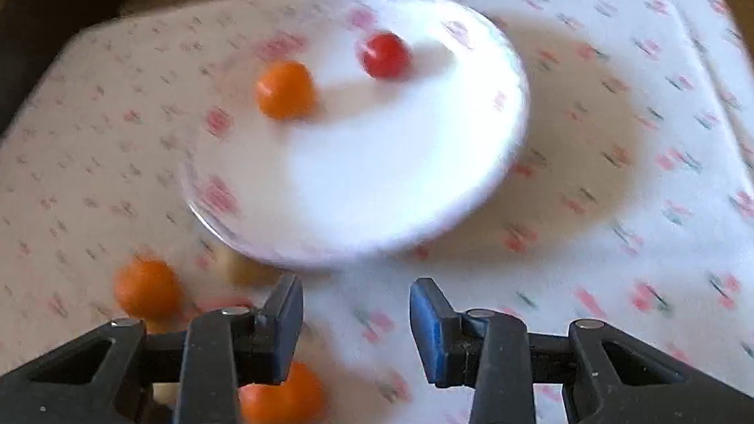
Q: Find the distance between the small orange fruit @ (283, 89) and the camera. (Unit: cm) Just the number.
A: 28.1
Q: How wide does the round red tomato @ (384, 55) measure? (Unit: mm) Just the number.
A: 28
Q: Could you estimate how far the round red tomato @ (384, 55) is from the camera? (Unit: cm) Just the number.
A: 28.1
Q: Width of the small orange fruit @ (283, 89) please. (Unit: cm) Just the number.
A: 3.5
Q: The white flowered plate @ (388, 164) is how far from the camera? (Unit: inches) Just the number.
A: 10.3
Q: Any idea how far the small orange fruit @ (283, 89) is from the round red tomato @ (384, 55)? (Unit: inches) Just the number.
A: 2.4
